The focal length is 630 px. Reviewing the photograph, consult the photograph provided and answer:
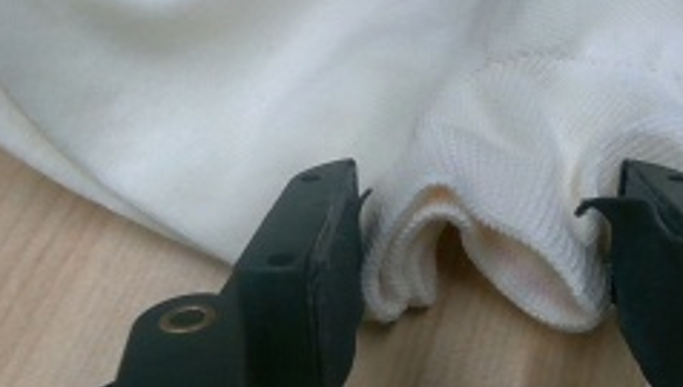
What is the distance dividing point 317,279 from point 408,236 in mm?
24

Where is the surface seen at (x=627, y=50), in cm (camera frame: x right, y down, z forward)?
(4.7, -2.4, 9.8)

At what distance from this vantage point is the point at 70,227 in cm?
12.9

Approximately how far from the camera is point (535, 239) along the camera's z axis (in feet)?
0.285

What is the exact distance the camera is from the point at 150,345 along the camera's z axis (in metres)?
0.065

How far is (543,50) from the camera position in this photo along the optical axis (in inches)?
3.94

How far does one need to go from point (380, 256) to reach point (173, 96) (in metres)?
0.049

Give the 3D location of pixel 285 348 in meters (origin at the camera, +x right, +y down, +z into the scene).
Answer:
(-0.006, 0.018, 0.073)

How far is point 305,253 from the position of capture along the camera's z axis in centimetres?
7.5

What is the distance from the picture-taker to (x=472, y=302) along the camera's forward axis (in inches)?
4.25

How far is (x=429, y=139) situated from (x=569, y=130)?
0.022m

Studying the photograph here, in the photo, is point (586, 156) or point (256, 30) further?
point (256, 30)

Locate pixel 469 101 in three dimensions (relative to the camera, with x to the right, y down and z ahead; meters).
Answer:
(0.021, -0.015, 0.099)

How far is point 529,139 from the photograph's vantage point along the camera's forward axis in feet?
0.307

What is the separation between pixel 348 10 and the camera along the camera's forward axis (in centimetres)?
12.9

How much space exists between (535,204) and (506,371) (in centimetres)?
3.1

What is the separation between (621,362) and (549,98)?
0.046 m

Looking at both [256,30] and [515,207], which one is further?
[256,30]

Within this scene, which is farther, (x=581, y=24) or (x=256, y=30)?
(x=256, y=30)

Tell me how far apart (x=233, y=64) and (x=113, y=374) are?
0.059 m

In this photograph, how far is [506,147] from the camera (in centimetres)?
9.4
